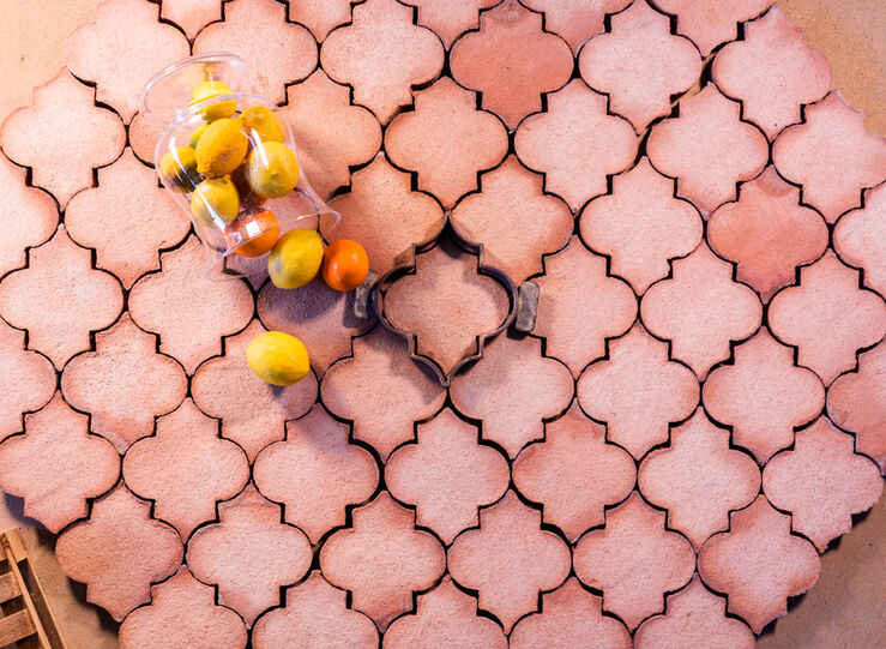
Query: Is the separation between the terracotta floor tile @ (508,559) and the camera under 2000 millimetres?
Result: Yep.
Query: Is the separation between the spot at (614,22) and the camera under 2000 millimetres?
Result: Yep.
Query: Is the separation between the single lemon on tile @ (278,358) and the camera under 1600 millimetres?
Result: Yep.
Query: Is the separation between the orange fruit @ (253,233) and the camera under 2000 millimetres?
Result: Yep.
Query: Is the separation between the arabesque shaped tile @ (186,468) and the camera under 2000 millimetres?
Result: Yep.
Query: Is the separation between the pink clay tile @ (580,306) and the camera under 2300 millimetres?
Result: Yep.
